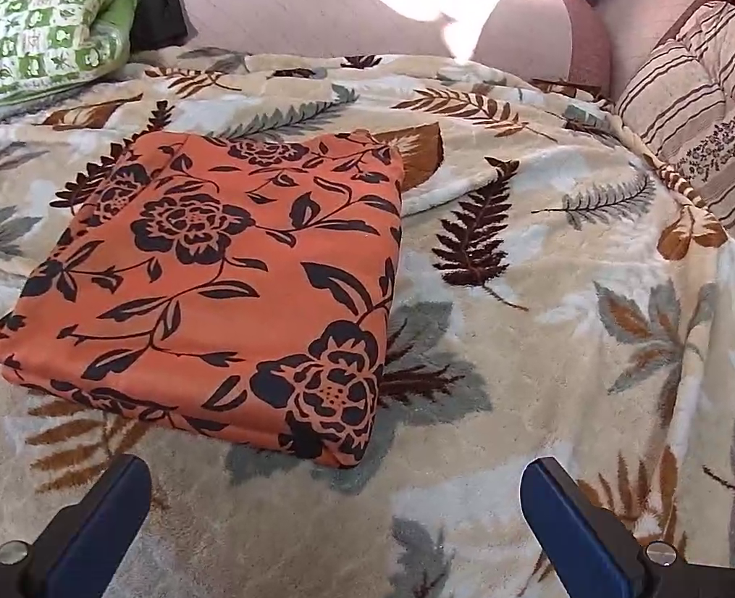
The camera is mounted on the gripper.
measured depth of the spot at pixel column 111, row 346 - 8 in
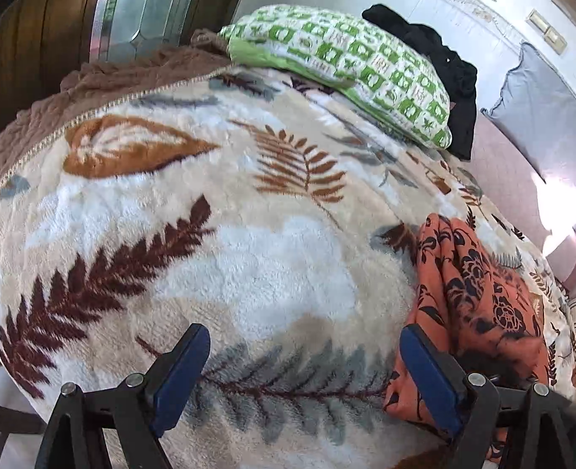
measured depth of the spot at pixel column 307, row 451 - 4 in
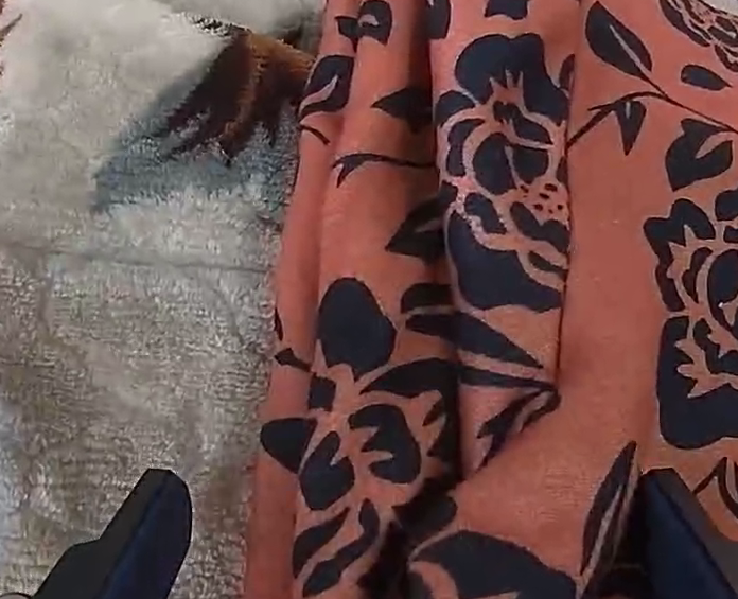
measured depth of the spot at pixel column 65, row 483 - 5 in
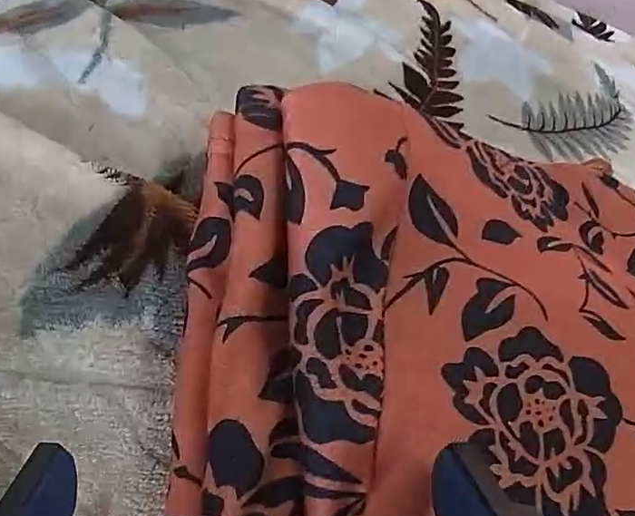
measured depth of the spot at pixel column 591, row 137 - 16 in
